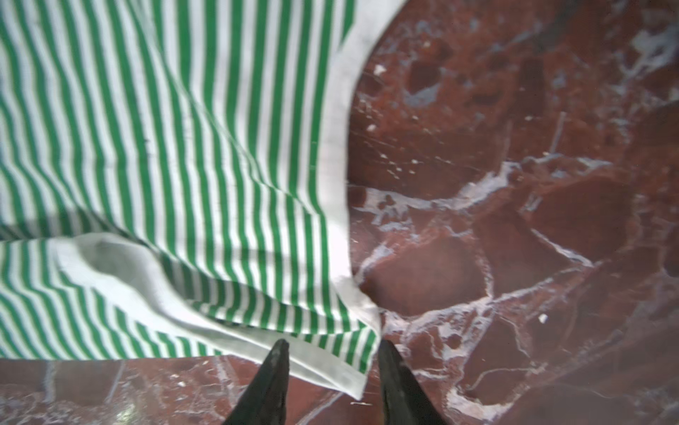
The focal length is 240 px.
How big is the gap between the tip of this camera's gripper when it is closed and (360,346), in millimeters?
82

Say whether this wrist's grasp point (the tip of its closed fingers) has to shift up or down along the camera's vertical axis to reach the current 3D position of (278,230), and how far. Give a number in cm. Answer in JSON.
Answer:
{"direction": "up", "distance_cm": 4.1}

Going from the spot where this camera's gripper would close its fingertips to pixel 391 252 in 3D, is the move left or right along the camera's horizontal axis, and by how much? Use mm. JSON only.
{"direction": "right", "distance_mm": 38}

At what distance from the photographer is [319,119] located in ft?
0.392

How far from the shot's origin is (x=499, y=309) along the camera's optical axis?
16.9 centimetres

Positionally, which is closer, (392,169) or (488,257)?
(392,169)

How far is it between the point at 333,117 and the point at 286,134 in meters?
0.025

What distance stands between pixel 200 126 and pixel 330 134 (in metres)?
0.064

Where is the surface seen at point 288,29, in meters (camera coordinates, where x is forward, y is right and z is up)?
(0.106, -0.019, 0.076)

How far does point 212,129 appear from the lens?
0.386 feet

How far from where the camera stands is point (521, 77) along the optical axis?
0.392 ft

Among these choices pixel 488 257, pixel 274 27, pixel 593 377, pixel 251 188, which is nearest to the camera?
pixel 274 27

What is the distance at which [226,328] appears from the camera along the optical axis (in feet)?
0.477

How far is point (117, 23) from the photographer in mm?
102

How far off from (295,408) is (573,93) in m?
0.264

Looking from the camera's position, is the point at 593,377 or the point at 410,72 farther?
the point at 593,377

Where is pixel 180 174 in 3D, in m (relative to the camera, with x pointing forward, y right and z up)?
(0.125, -0.079, 0.019)

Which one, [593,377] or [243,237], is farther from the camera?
[593,377]

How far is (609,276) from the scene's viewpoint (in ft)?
0.542

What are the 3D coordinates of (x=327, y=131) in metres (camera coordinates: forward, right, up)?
(0.122, -0.002, 0.039)

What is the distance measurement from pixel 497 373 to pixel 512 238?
0.375 ft

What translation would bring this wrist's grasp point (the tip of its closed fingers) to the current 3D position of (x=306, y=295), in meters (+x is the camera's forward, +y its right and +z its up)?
(0.053, -0.014, 0.003)

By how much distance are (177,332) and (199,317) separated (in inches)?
0.75

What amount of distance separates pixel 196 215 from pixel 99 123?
0.058 m

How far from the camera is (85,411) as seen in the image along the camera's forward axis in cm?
17.8

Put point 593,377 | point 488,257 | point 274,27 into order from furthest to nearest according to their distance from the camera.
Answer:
point 593,377 → point 488,257 → point 274,27

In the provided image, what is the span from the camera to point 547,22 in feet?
0.368
